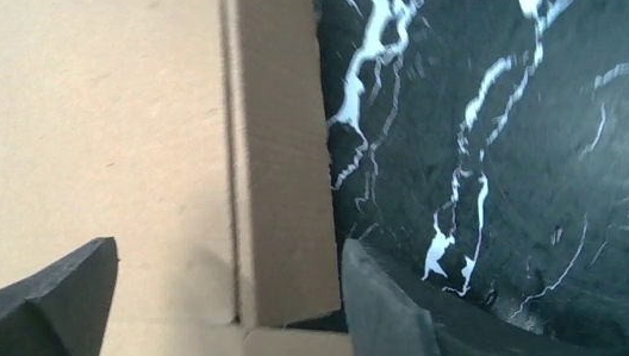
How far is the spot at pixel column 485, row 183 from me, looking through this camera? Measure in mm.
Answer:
About 191 millimeters.
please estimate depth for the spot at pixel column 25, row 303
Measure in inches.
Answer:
About 3.4 inches.
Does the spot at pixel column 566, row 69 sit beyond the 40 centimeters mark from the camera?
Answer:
No.
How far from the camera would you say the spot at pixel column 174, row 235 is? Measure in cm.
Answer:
About 17.3 centimeters.
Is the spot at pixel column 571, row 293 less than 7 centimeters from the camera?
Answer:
No.
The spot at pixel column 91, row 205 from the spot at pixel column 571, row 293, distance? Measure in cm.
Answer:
About 17.5 centimeters.
